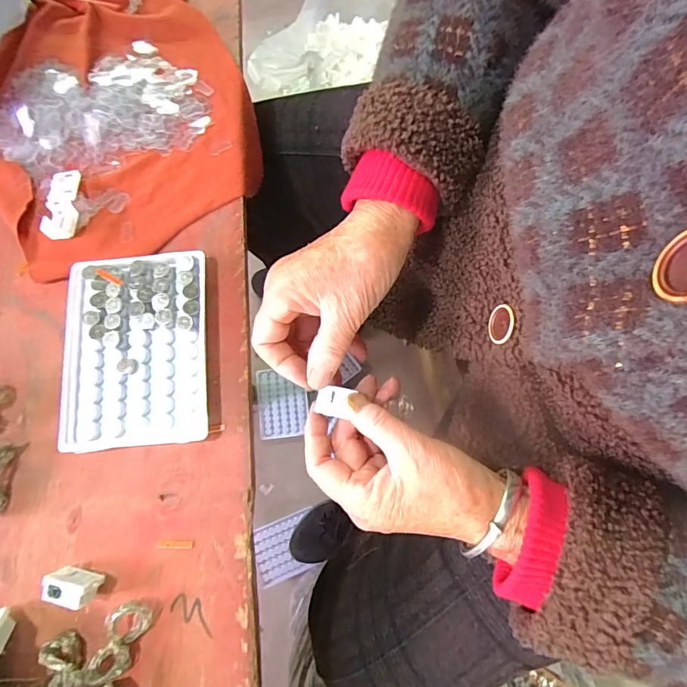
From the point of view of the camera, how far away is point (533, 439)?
271 mm

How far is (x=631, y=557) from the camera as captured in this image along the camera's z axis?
21.1cm

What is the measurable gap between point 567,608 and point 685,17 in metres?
0.240

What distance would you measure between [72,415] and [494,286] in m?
0.284

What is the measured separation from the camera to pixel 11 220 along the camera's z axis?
32.7 centimetres

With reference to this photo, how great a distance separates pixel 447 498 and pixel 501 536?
0.117ft

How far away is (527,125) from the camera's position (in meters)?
0.188

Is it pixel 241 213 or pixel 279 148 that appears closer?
pixel 241 213

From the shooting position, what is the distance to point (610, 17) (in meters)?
0.136

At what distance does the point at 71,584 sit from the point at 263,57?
703 millimetres

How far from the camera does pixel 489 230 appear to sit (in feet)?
0.867

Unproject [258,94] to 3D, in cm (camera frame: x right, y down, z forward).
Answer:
(-12.2, -35.6, 62.2)

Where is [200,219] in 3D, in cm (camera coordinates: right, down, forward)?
(-10.8, -9.3, 32.6)

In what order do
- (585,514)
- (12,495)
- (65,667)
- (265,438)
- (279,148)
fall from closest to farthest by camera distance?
(585,514)
(65,667)
(12,495)
(279,148)
(265,438)

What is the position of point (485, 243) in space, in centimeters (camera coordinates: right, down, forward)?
(8.9, -6.3, 27.1)

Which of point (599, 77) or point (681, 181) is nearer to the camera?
point (681, 181)

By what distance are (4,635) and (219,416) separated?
6.76 inches

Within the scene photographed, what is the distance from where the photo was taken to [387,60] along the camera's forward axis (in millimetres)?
275

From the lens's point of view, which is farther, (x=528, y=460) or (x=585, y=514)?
(x=528, y=460)

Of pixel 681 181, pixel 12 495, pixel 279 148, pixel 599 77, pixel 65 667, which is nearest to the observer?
pixel 681 181

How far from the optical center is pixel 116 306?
29.7 centimetres

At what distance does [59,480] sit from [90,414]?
0.049m

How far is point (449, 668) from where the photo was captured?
0.295 meters
